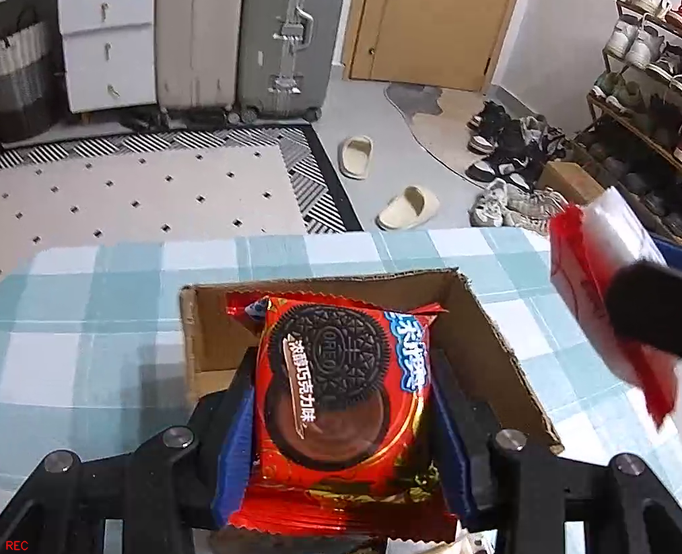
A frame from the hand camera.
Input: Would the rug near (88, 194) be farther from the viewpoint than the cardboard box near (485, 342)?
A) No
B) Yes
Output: B
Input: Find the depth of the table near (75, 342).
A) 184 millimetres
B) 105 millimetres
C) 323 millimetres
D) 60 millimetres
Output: C
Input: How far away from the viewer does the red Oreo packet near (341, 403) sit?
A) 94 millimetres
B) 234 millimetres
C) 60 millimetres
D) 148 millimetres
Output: A
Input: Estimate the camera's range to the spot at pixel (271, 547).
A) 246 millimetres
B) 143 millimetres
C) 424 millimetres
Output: A
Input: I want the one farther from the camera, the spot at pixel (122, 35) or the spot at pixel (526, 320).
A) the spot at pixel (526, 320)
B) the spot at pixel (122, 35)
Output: B
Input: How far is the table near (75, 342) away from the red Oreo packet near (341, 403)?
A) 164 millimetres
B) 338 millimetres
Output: B
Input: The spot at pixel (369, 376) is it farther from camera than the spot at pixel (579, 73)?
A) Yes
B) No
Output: B
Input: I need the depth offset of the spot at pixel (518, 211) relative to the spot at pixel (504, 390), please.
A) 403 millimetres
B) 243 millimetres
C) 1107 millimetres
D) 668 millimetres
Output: C
